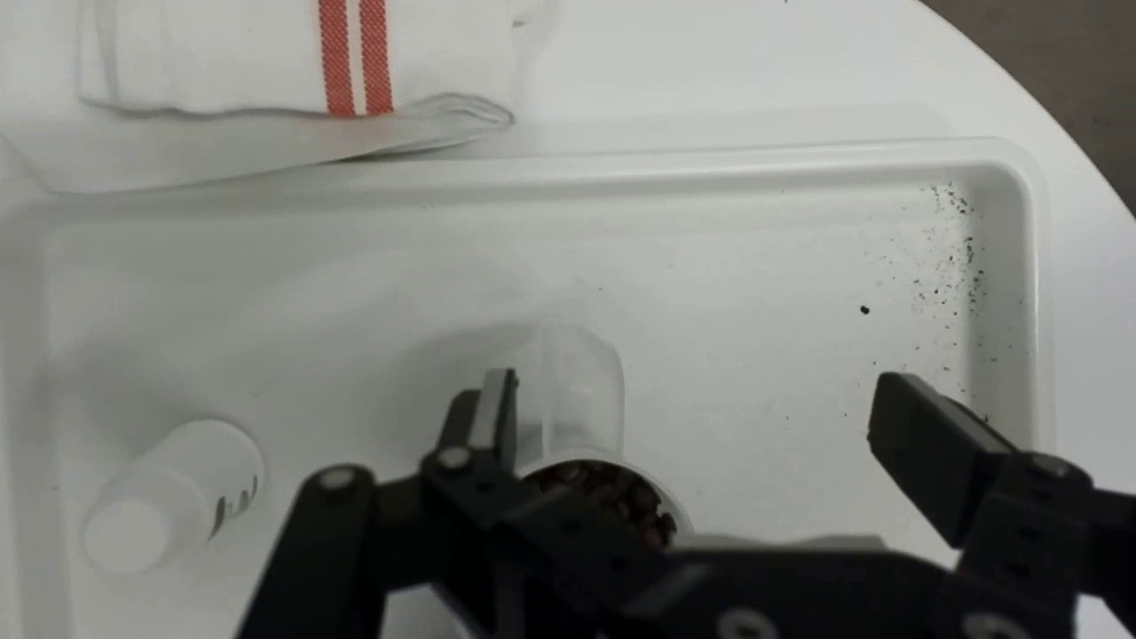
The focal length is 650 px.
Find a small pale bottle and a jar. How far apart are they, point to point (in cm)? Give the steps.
Small pale bottle: pixel (177, 497), depth ~ 22.0 cm
Jar: pixel (622, 497), depth ~ 22.7 cm
Offset across the image ~ 15.1 cm
Depth offset = 22.7 - 22.0 = 0.7 cm
Straight-line distance = sqrt(offset across the image**2 + depth offset**2) = sqrt(15.1**2 + 0.7**2) = 15.1 cm
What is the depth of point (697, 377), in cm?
30.1
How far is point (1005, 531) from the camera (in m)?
0.092
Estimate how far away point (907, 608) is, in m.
0.085
